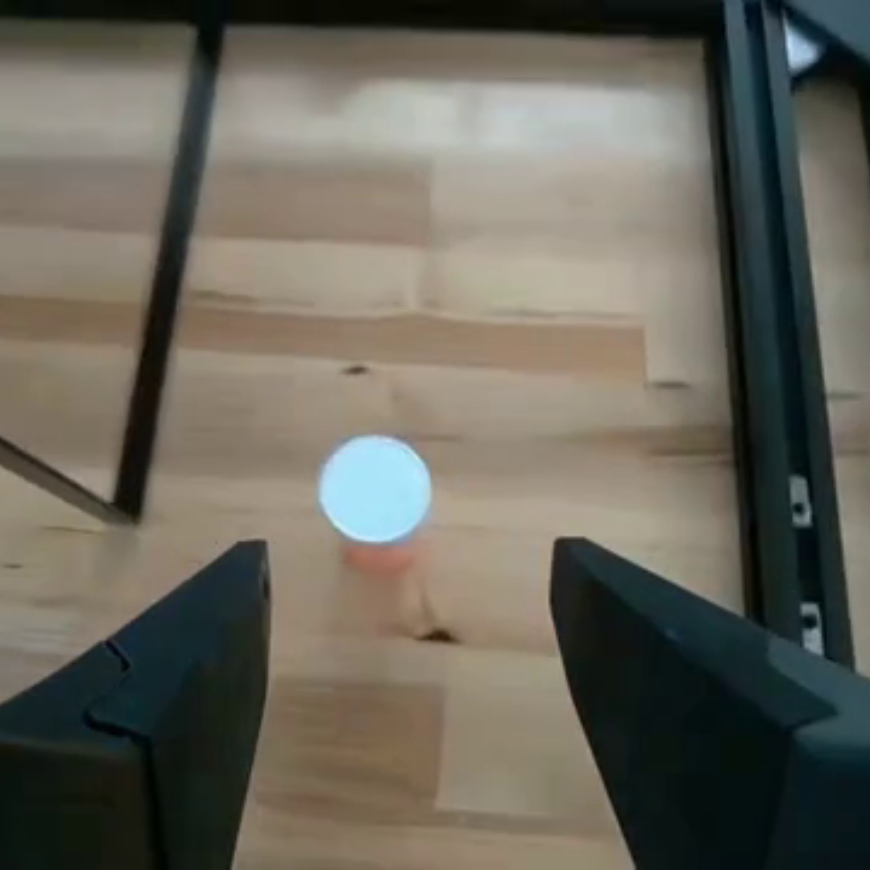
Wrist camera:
Q: If the white cap at x=373, y=494 were knocked directly away from the shelf leg at x=165, y=267, would it slide toward the left or right edge of the picture?
A: right
Q: Does a push to the right in the image carry the white cap at x=373, y=494 away from or toward the shelf leg at x=165, y=267?
A: away from
